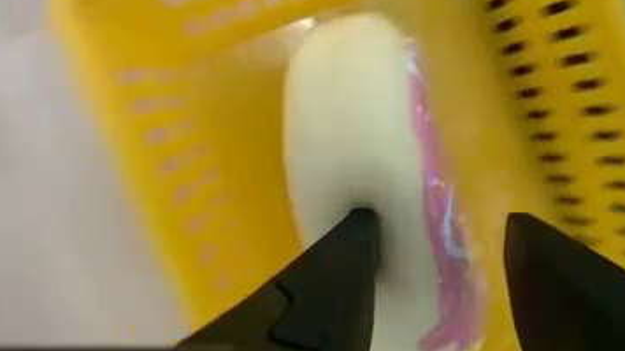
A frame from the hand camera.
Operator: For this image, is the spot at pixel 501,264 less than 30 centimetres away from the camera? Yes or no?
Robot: yes
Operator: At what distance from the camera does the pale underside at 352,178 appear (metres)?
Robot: approximately 0.113 metres
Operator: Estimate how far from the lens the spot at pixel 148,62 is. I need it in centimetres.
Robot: approximately 13.8 centimetres
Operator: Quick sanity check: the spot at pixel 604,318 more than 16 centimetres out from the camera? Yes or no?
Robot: no
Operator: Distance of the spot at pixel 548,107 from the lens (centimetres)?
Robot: approximately 15.4 centimetres
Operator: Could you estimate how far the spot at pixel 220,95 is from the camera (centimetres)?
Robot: approximately 16.7 centimetres
